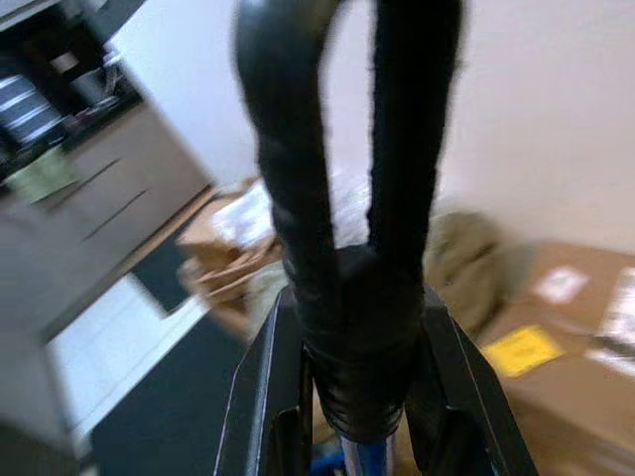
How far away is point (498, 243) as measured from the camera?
2.956 feet

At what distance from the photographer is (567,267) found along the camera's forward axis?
0.774m

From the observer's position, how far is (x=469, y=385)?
6.8 cm

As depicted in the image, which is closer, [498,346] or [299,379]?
[299,379]

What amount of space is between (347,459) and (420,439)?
3.8 cm

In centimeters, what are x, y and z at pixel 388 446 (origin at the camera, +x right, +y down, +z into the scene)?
(1.7, 5.1, 9.7)

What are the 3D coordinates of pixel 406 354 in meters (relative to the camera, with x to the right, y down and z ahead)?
(0.016, 0.021, 0.071)

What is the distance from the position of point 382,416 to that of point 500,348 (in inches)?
28.17

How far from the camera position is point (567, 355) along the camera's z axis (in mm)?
679

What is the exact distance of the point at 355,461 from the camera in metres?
0.103

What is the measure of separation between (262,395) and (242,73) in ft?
0.161

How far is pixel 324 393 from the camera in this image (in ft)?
0.259

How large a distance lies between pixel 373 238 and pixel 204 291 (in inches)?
48.18

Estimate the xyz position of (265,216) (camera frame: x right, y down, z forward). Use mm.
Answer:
(-142, -52, 1127)

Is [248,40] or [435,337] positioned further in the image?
[435,337]

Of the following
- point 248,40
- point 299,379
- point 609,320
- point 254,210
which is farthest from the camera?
point 254,210

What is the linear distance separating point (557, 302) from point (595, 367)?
12.8 centimetres

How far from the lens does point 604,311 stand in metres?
0.710

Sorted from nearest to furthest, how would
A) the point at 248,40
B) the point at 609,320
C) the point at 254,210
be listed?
the point at 248,40, the point at 609,320, the point at 254,210

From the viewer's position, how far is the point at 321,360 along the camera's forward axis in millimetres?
71

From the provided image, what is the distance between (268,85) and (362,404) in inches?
2.36

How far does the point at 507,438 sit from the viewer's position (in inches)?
2.44

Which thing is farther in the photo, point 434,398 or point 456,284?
point 456,284
